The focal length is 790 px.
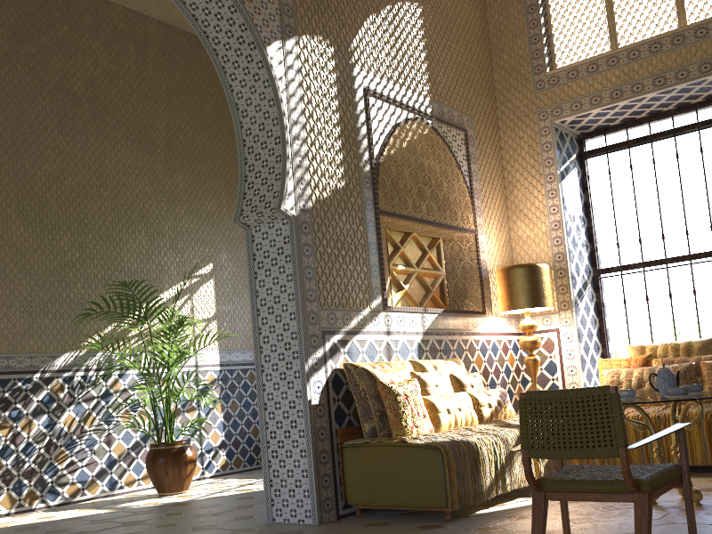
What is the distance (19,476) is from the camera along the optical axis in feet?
34.4

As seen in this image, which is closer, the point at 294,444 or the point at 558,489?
the point at 558,489

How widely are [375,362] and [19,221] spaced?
5.88 m

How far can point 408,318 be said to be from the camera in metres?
9.50

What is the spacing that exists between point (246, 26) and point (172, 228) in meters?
5.99

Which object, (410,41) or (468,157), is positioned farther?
(468,157)

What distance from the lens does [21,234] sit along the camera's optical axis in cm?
1116

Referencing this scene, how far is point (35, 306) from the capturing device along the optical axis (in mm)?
11134

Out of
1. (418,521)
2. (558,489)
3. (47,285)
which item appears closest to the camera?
(558,489)

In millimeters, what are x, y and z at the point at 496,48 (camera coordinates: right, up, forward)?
(2166, 3372, 12506)

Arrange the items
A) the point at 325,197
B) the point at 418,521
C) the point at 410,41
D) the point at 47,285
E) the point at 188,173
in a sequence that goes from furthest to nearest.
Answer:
the point at 188,173 > the point at 47,285 > the point at 410,41 > the point at 325,197 > the point at 418,521

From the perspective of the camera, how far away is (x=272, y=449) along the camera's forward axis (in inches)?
316

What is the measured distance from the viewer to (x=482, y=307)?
1105cm

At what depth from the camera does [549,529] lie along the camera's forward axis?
6.57 metres

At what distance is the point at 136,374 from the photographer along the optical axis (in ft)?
40.4

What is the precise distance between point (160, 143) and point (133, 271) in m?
2.36

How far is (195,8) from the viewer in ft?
26.9

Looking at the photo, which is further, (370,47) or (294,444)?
(370,47)

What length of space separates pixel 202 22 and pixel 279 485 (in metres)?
4.84

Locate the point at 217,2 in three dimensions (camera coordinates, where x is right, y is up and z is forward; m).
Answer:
(-1.39, 2.65, 8.04)

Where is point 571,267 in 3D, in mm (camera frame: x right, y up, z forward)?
(3145, -13, 11604)

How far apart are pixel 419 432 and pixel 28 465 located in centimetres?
596

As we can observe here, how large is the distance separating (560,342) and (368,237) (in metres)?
3.95
